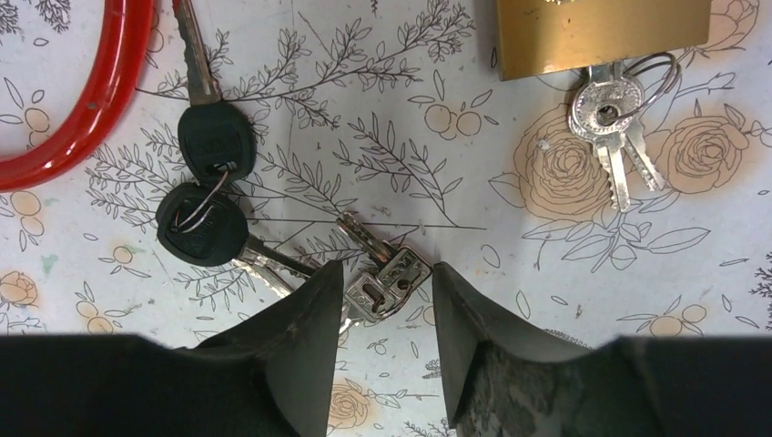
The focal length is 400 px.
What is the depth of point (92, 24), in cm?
13.4
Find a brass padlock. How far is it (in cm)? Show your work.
Pixel: (561, 35)
Edge pixels: (498, 40), (707, 40)
Apparent size = 707 - 498 = 209 px
True size ≈ 5.7 cm
Depth = focal length * true size / apparent size = 400 * 5.7 / 209 = 10.9 cm
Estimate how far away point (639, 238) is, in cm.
14.0
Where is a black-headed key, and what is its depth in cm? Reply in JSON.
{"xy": [208, 237], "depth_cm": 13.8}
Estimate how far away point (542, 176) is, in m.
0.136
